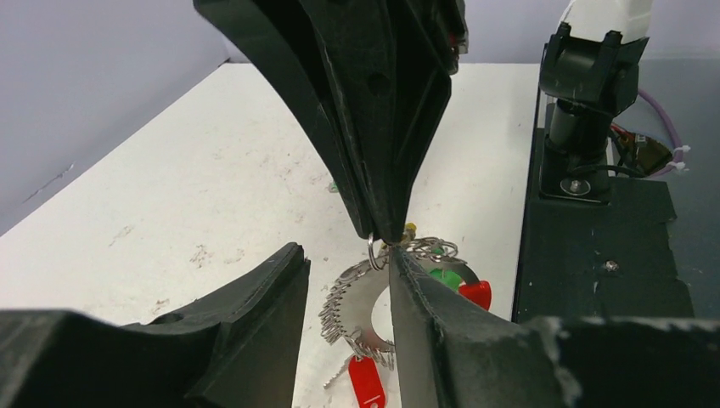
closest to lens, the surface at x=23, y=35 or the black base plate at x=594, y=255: the black base plate at x=594, y=255
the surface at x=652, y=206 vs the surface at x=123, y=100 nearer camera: the surface at x=652, y=206
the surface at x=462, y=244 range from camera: 15 inches
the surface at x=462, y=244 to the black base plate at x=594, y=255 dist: 5 inches
